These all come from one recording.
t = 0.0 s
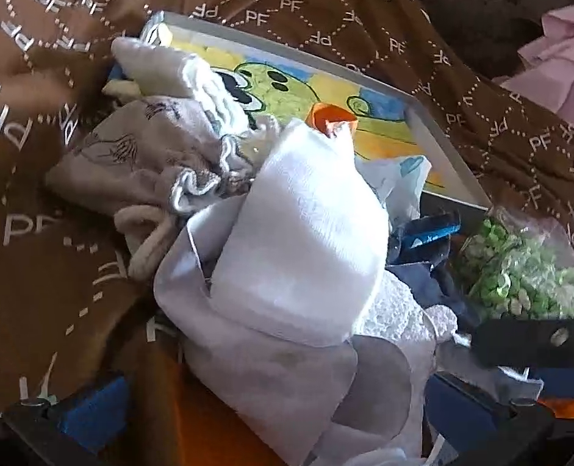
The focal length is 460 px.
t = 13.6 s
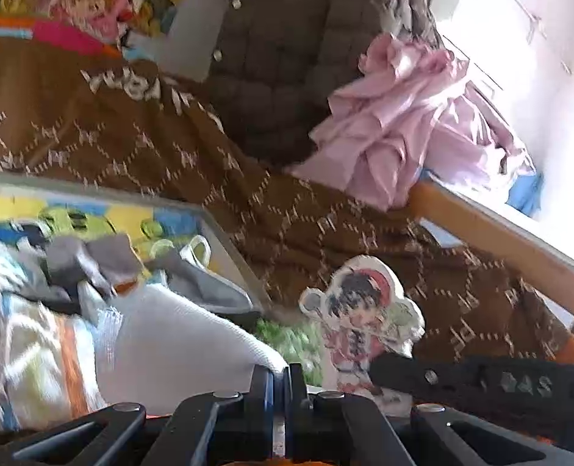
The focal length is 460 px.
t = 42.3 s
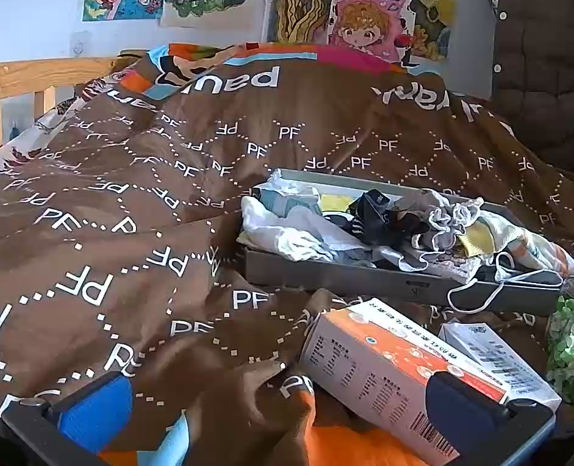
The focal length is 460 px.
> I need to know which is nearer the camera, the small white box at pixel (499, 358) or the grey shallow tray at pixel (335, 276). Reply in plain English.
The small white box is closer to the camera.
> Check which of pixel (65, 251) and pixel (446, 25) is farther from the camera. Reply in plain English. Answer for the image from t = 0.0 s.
Pixel (446, 25) is the more distant one.
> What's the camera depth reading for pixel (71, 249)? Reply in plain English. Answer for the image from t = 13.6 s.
Around 14.9 inches.
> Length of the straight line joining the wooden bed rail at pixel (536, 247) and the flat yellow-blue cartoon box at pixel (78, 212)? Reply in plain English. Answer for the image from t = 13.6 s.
It's about 26.4 inches.
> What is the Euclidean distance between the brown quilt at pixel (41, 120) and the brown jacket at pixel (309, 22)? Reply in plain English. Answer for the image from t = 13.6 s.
Around 24.5 inches.
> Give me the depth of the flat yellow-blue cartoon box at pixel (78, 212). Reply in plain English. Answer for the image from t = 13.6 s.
Looks like 22.4 inches.
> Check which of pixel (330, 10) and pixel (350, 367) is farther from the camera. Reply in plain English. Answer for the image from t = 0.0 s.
It's pixel (330, 10).
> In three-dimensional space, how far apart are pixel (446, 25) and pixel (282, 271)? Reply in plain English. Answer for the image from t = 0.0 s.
About 34.5 inches.
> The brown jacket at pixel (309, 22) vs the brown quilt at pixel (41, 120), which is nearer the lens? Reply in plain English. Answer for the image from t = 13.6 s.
That's the brown quilt.
